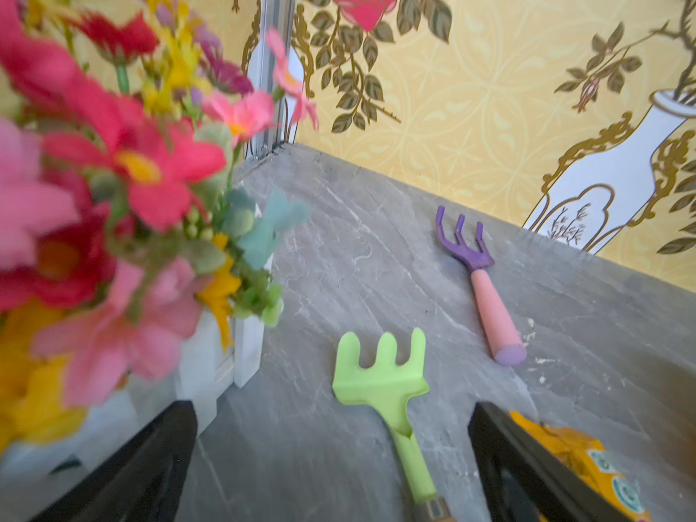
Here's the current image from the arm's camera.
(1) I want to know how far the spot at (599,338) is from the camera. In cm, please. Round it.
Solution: That's 33 centimeters.
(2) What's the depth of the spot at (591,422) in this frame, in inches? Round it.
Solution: Its depth is about 10 inches.
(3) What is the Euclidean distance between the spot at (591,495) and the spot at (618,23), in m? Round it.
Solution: I'd say 0.51 meters.
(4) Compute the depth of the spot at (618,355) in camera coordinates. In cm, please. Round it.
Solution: 32 centimeters, roughly.
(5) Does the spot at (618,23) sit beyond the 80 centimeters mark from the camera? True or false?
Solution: False
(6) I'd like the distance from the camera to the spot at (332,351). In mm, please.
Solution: Roughly 229 millimeters.
